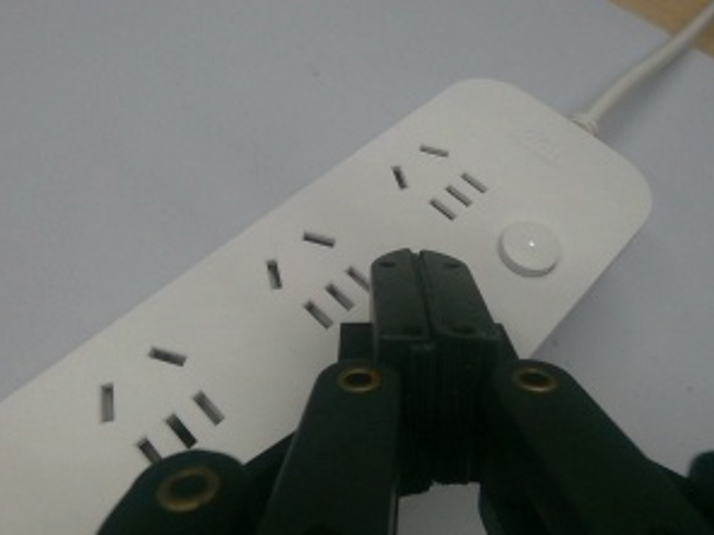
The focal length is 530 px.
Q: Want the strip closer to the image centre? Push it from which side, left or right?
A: left
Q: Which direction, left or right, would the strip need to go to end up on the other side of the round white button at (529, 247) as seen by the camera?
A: right
